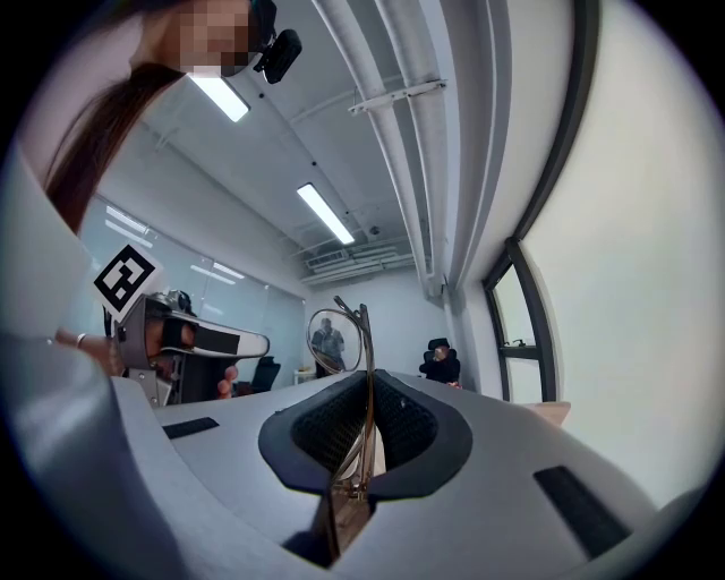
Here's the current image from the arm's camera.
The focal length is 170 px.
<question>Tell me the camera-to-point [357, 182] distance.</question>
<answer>approximately 225 cm</answer>
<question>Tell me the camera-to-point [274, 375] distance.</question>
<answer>approximately 222 cm</answer>
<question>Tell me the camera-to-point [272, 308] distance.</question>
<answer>approximately 308 cm</answer>
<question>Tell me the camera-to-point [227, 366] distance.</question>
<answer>approximately 14 cm</answer>
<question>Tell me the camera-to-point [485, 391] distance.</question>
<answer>approximately 151 cm</answer>
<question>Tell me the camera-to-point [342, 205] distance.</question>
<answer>approximately 275 cm</answer>
